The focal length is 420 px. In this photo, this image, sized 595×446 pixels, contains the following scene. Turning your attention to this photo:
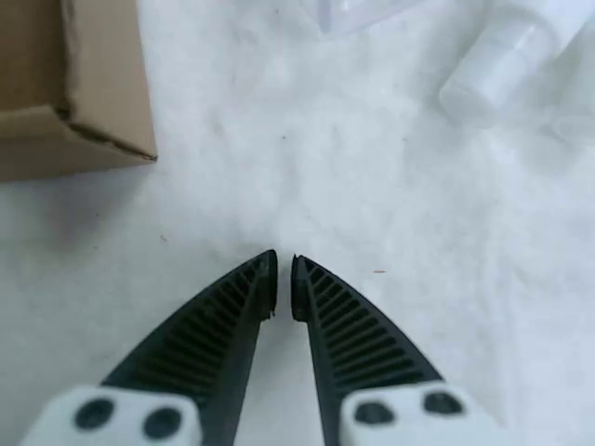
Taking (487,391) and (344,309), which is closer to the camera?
(344,309)

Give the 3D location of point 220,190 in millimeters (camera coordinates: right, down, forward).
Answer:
(-34, -14, 171)

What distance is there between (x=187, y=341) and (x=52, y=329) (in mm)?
103

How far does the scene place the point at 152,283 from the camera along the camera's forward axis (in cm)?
16.7

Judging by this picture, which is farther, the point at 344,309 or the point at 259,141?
the point at 259,141

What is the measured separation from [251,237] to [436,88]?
9.9 cm

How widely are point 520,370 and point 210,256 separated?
139 mm

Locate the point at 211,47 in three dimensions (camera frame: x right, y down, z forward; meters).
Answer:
(-0.039, -0.073, 0.174)

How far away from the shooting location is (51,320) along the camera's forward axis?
0.166 m

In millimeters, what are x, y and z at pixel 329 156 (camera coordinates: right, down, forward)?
(10, -28, 175)

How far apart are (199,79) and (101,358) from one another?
0.119 metres

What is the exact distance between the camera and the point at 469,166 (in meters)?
0.177

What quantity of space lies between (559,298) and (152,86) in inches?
7.51

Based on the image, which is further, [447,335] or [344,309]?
[447,335]

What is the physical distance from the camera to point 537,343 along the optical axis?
178 millimetres

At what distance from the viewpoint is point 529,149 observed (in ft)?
0.600

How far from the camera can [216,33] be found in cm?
17.4

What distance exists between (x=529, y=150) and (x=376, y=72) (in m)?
0.075

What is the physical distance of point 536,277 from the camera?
17.9 cm

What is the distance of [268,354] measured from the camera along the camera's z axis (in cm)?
16.8

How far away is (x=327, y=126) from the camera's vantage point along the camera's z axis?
0.175 meters
